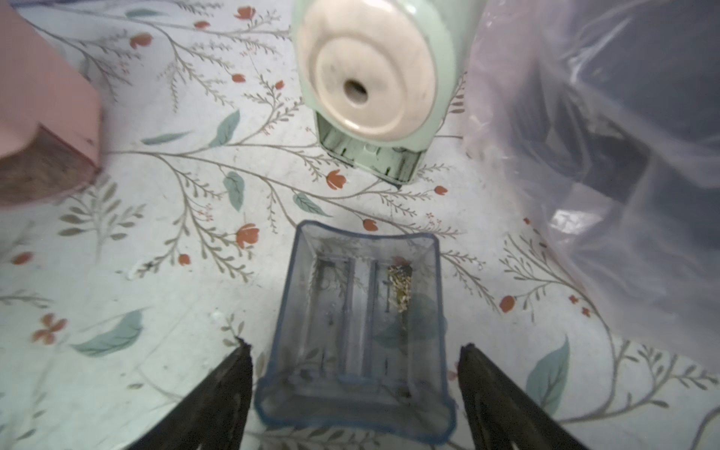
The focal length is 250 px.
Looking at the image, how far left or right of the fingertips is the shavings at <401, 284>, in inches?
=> Should be 0.8 in to the right.
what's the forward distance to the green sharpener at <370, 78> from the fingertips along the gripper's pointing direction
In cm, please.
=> Still 2.3 cm.
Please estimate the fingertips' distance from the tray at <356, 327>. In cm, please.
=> Around 2.0 cm, I'd say.
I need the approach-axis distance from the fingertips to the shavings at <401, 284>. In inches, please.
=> I'd say 1.3 in.
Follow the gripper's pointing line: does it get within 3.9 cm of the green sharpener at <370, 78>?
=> No
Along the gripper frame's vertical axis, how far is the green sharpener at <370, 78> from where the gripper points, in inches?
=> Shift 3.5 in up.
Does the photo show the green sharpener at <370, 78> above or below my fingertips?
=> In the photo, the green sharpener at <370, 78> is above the fingertips.
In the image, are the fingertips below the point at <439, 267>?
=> Yes.
